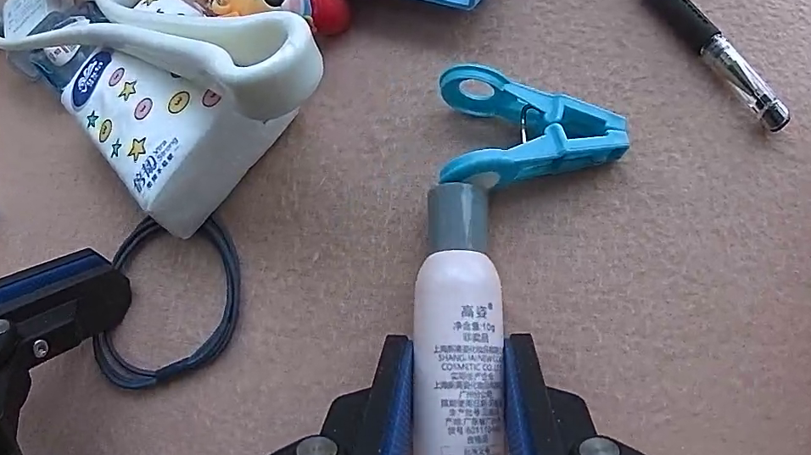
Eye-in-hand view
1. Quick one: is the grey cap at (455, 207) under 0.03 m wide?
yes
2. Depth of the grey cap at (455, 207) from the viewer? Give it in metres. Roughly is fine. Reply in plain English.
It's roughly 0.12 m from the lens.
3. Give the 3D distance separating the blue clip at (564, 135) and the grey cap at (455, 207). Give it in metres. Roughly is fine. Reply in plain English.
Approximately 0.03 m.
